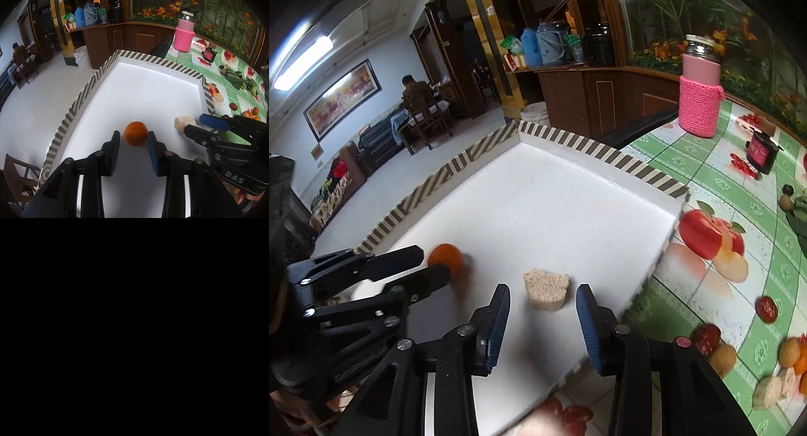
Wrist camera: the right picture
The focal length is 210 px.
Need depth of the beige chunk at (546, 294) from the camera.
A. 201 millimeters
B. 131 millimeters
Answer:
B. 131 millimeters
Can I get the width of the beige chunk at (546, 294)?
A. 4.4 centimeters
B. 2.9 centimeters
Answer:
B. 2.9 centimeters
